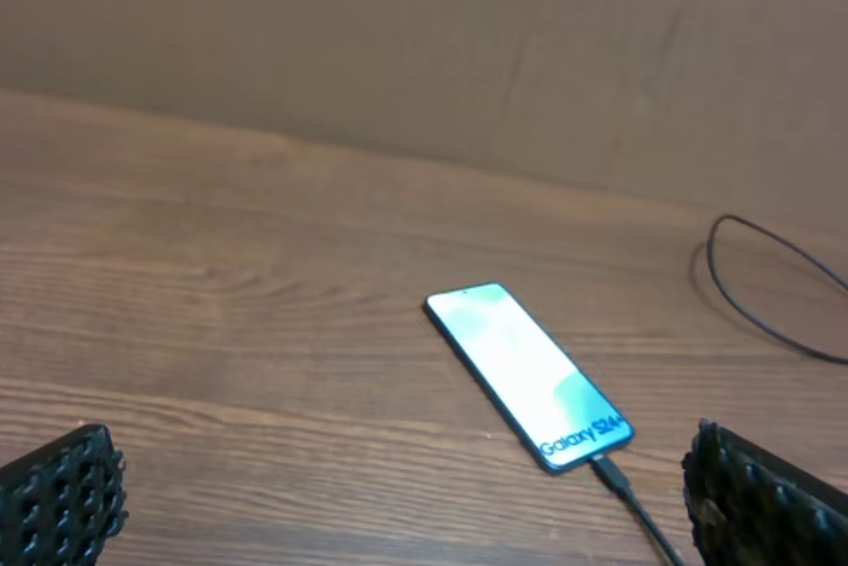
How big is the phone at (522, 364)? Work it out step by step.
Real size ≈ 15.2 cm
Edges: (464, 289), (593, 455)
Apparent size = √((593 − 464)² + (455 − 289)²) = 210 px
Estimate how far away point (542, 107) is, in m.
0.616
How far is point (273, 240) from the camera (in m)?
0.462
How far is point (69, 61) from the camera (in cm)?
59.1
